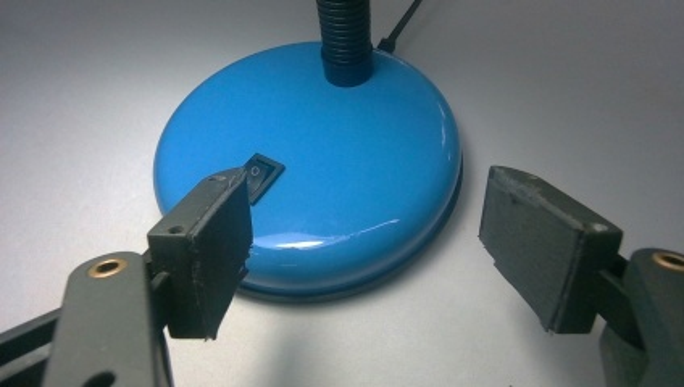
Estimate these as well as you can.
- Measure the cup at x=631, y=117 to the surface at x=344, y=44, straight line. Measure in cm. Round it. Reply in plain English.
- I can't spot any cup.
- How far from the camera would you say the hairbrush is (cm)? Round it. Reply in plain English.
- I can't tell, because I don't see any hairbrush.
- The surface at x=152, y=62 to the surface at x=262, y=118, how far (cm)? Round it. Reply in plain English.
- Straight line: 13 centimeters.
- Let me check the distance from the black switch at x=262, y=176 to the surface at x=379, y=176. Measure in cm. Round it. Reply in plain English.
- That's roughly 5 centimeters.
